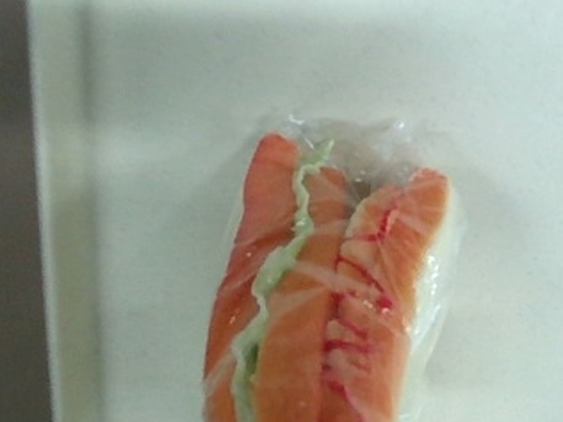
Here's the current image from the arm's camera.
The wrapped sandwich at (319, 337) lies at a distance from pixel (435, 137) of about 8.6 cm.
The distance between the lens and the wrapped sandwich at (319, 337) is 13.1 cm.
Seen from the camera, pixel (560, 114) lies at a depth of 18.8 cm.
